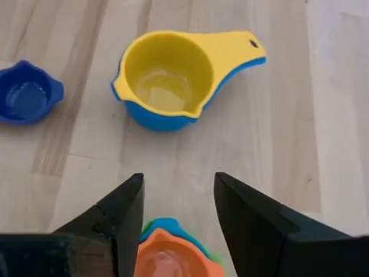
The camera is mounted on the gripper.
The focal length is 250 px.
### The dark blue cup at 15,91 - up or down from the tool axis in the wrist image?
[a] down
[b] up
[b]

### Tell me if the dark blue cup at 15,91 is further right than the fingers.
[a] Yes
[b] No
[b]

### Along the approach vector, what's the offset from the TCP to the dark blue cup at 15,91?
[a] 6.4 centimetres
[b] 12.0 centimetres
[b]

